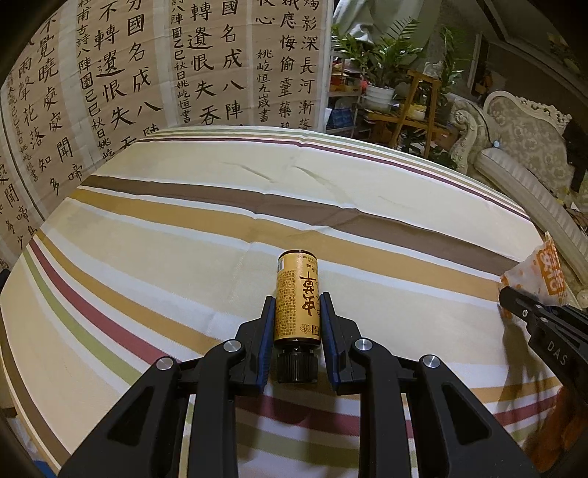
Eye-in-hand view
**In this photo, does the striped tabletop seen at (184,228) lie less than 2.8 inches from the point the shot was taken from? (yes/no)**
no

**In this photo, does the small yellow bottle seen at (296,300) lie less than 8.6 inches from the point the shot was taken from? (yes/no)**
yes

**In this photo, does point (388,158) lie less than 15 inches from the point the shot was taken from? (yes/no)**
yes

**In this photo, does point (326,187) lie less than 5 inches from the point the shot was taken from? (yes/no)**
no

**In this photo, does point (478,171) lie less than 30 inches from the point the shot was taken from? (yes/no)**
no

